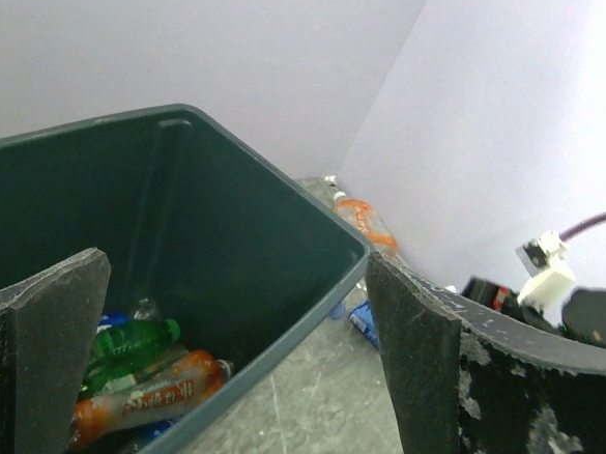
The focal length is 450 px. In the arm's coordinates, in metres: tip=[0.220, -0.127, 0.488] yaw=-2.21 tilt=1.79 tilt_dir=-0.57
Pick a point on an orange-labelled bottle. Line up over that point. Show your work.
Orange-labelled bottle: at (162, 399)
Where the gripper would land: (162, 439)
Offset right in the image ≈ 0.016 m
Offset up in the image ≈ 0.146 m
Image right, in the arm's axes = (cos(yaw), sin(yaw)) = (cos(-2.21), sin(-2.21)) = (-0.597, -0.803)
Image up, in the arm's axes = (-sin(yaw), cos(yaw)) = (0.803, -0.597)
Move = offset right × image right + offset up × image up = 0.016 × (-0.597, -0.803) + 0.146 × (0.803, -0.597) = (0.108, -0.100) m
Goal = tip + move = (0.220, -0.127) + (0.108, -0.100) = (0.328, -0.227) m
Length of the move = √(0.108² + (-0.100)²) = 0.147 m
Lined up already (within 0.02 m)? 0.147 ≥ 0.02, so no
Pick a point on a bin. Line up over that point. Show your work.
Bin: at (137, 183)
Where the gripper would land: (162, 439)
Offset right in the image ≈ -0.068 m
Offset up in the image ≈ 0.306 m
Image right, in the arm's axes = (cos(yaw), sin(yaw)) = (cos(-2.21), sin(-2.21)) = (-0.597, -0.803)
Image up, in the arm's axes = (-sin(yaw), cos(yaw)) = (0.803, -0.597)
Move = offset right × image right + offset up × image up = -0.068 × (-0.597, -0.803) + 0.306 × (0.803, -0.597) = (0.286, -0.128) m
Goal = tip + move = (0.220, -0.127) + (0.286, -0.128) = (0.506, -0.255) m
Length of the move = √(0.286² + (-0.128)²) = 0.313 m
Lined up already (within 0.02 m)? 0.313 ≥ 0.02, so no
